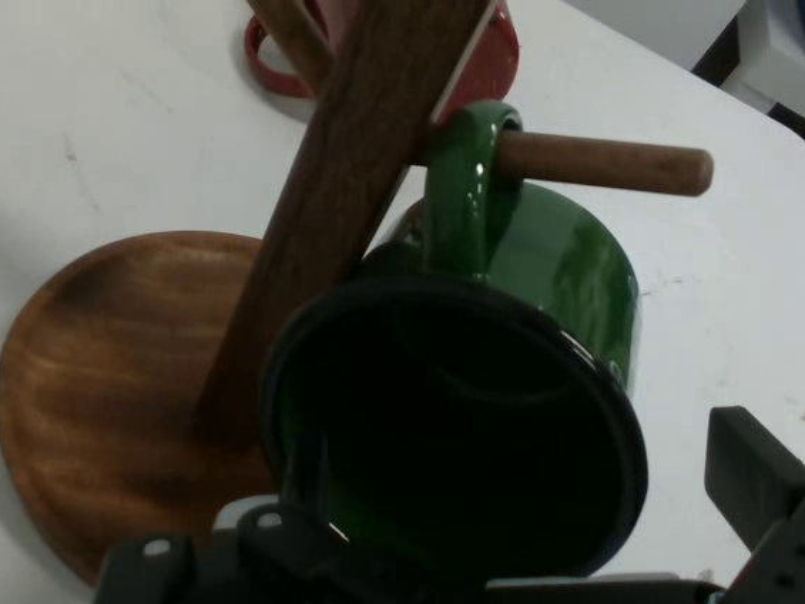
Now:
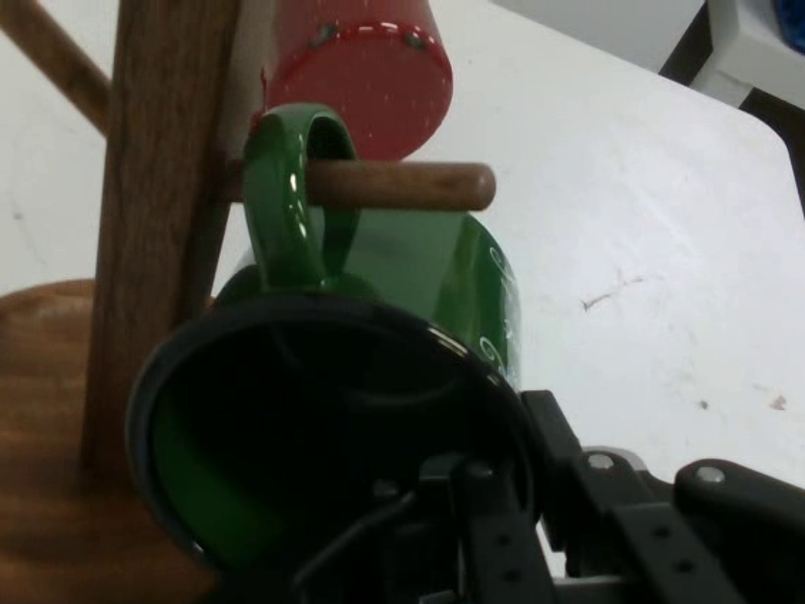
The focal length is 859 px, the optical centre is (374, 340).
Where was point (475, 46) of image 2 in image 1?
[525, 32]
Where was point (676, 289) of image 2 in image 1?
[713, 294]
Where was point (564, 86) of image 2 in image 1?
[610, 81]
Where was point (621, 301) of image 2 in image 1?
[661, 300]
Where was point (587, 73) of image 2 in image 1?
[633, 71]
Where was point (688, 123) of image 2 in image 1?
[728, 130]
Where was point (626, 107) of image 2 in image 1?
[669, 108]
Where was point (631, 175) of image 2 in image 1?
hidden
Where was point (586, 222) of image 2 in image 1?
[628, 219]
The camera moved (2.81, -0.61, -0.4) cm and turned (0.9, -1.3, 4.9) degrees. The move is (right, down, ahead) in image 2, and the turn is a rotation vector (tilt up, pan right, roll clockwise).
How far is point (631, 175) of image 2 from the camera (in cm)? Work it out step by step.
Match in image 1: hidden, so can't triangulate
Depth: about 54.0 cm
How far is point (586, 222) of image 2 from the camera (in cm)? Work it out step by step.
Match in image 1: (628, 219)
Lens distortion: small
Without the rotation = (628, 219) rotated by (-0.9, 1.3, -4.9) degrees = (638, 210)
Parallax in x = 638 - 586 = 52 px
Pixels from centre = 638 - 374 = 264 px
Depth = (focal length * move right - pixels from centre * move ahead) / parallax = (859 * 2.81 - 264 * (-0.4)) / 52 = (2413.79 - (-105.6)) / 52 = 2519.39 / 52 = 48.4 cm
